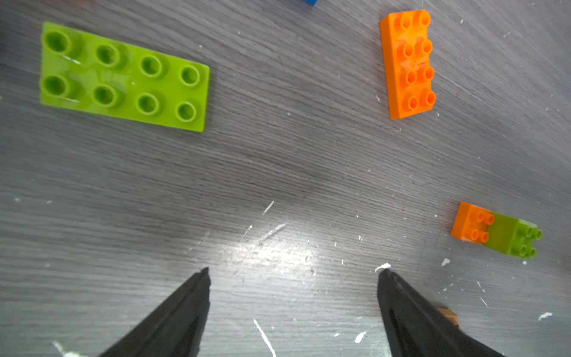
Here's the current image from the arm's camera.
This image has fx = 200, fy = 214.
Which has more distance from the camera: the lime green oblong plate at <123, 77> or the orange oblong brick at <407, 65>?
the orange oblong brick

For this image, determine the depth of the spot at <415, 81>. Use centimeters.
around 13 centimetres

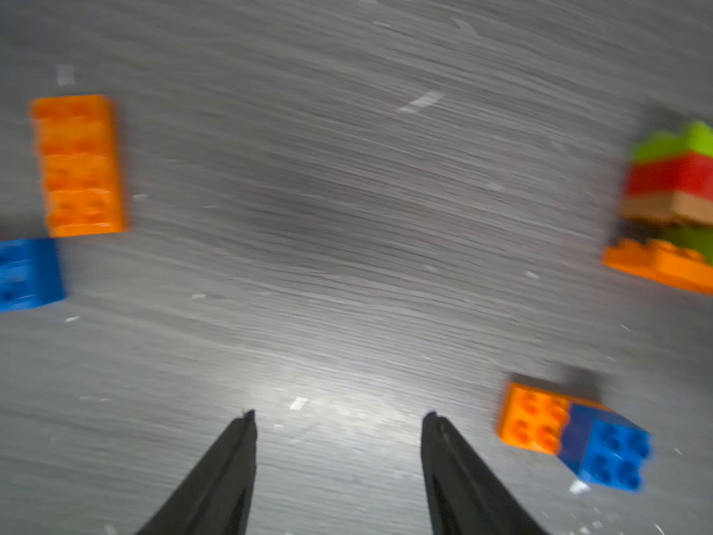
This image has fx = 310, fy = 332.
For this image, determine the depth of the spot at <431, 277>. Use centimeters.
around 18 centimetres

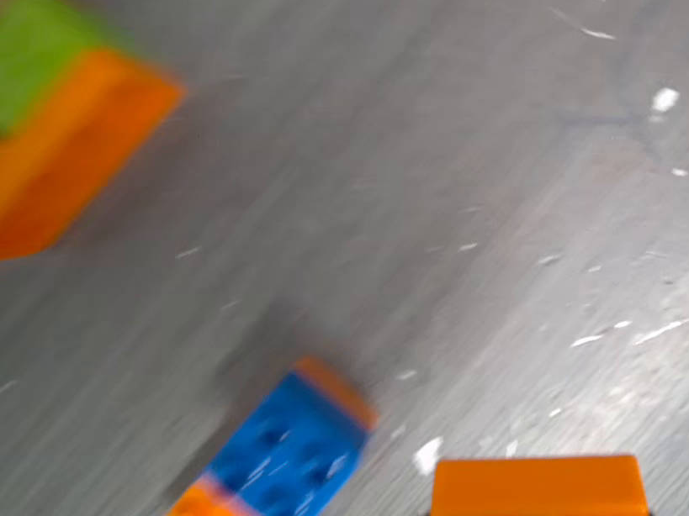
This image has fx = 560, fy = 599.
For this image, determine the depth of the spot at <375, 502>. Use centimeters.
around 20 centimetres

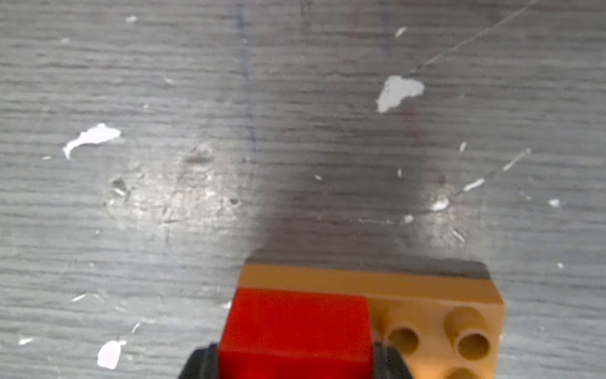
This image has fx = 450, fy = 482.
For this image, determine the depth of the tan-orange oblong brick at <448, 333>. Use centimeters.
around 11 centimetres

